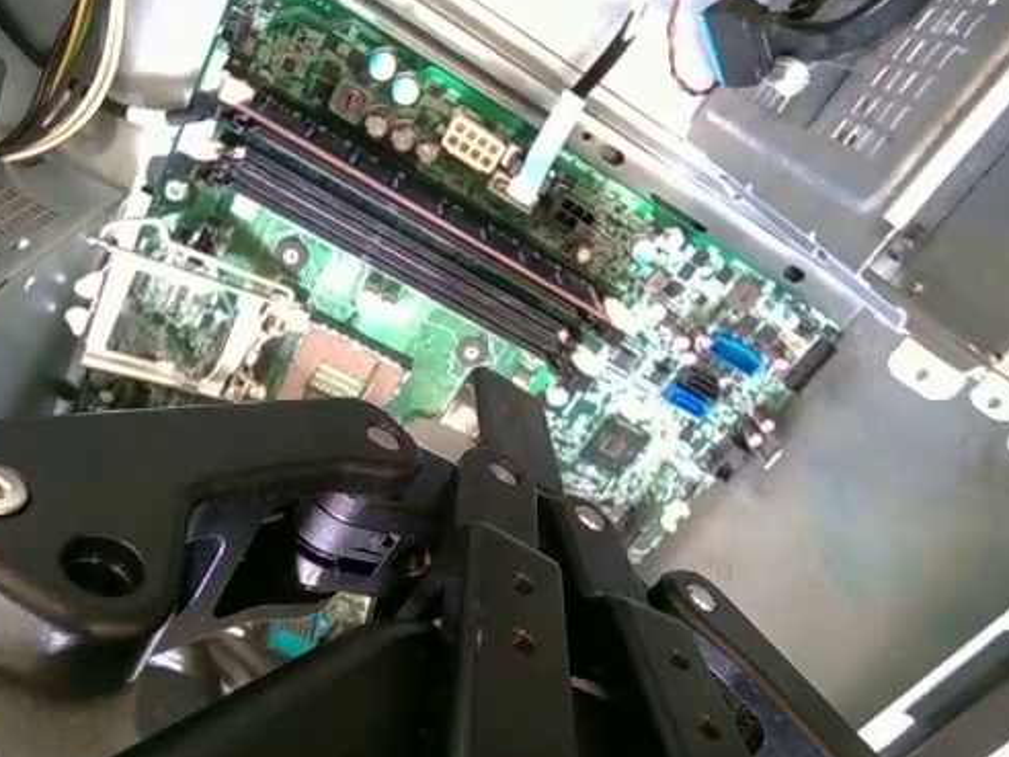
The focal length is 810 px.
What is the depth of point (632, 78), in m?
0.276
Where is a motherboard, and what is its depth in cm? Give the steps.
Location: (347, 253)
Endpoints: (164, 176), (735, 469)
Size in pixels = √((735 - 164)² + (469 - 176)²) = 642 px
True size ≈ 24.2 cm
Depth = focal length · true size / size in pixels = 810 · 24.2 / 642 = 30.5 cm
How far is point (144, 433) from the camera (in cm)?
8.9
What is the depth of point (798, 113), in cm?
21.0
